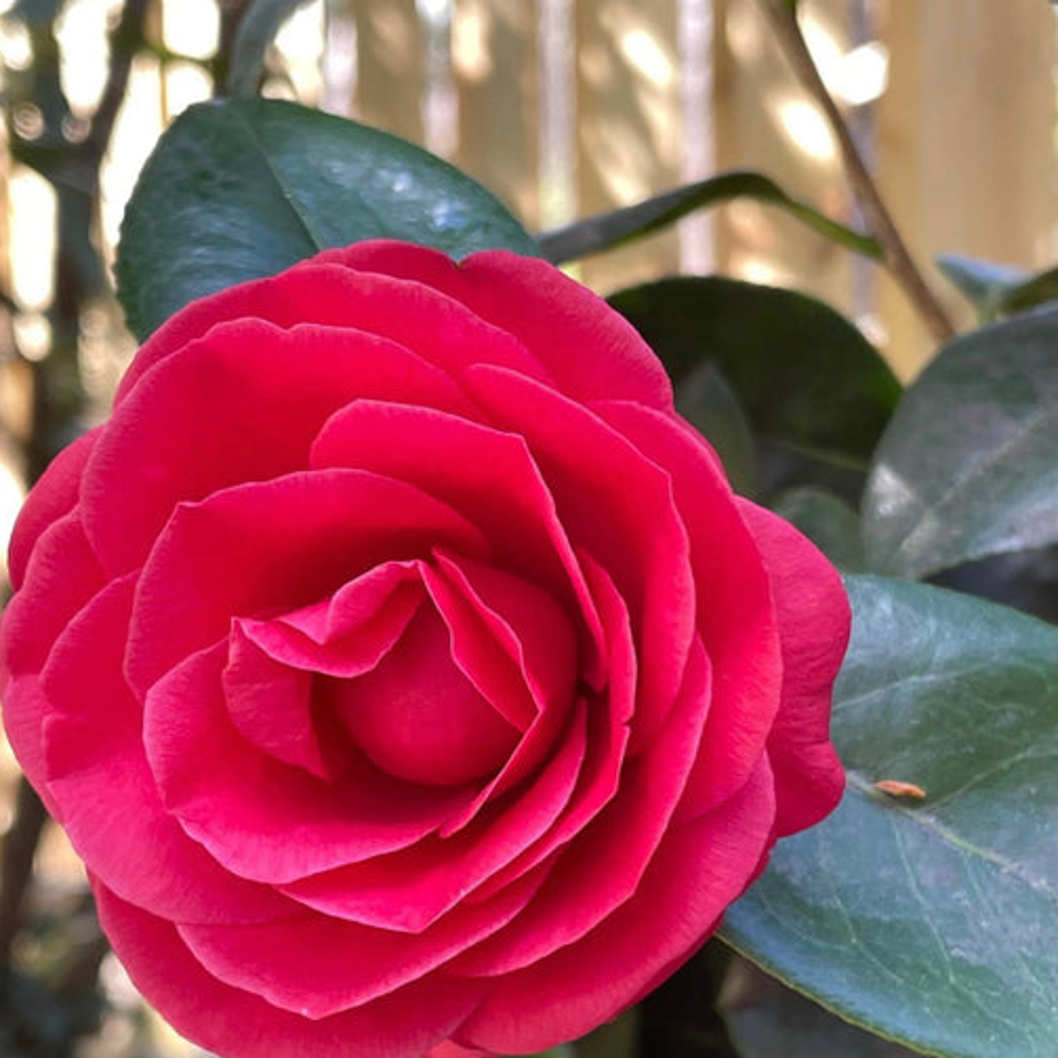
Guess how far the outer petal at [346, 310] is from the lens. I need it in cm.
approximately 23.4cm
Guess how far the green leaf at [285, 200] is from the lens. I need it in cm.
approximately 29.5cm
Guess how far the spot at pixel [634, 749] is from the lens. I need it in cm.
approximately 22.7cm
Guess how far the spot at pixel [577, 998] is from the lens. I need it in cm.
approximately 22.4cm
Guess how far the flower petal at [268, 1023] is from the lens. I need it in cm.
approximately 23.4cm
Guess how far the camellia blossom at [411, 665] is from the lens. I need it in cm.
approximately 24.0cm
